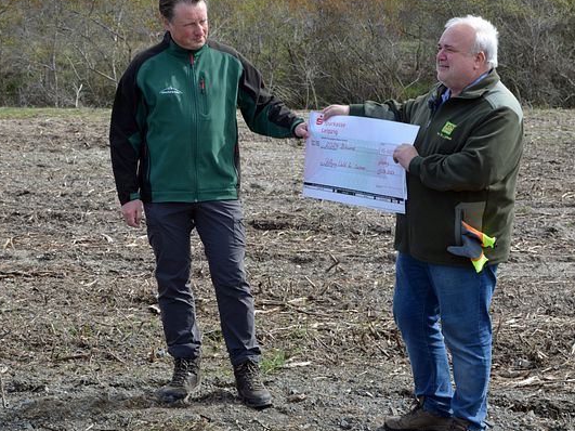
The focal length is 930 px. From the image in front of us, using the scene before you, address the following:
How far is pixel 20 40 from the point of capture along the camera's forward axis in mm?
27734

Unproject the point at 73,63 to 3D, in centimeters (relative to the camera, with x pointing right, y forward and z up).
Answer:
(-617, 2698, 439)

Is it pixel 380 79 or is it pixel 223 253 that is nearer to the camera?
pixel 223 253

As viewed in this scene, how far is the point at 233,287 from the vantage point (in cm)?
486

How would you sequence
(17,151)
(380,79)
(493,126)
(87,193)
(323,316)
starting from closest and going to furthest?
(493,126), (323,316), (87,193), (17,151), (380,79)

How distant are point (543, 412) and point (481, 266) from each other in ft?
4.14

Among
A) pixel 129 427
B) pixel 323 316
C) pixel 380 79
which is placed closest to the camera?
pixel 129 427

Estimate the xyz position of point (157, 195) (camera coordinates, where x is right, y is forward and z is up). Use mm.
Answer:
(-659, 4752, 102)

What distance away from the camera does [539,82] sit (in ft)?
82.5

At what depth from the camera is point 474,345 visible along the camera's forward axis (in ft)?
13.7

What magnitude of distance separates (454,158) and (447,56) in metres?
0.46

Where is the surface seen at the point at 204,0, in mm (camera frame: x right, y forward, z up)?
(-421, 4693, 1085)

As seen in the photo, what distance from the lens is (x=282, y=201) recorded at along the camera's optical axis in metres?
9.81

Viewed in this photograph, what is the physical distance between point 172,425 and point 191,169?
1.27 m

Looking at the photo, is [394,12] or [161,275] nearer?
[161,275]

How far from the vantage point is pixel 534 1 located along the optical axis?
2692 centimetres

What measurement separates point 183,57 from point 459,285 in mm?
1811

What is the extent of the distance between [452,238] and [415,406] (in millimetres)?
1036

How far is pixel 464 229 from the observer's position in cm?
398

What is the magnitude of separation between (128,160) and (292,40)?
23449mm

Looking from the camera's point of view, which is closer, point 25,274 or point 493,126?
point 493,126

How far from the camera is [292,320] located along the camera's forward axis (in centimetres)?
622

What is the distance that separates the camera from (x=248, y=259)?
776 cm
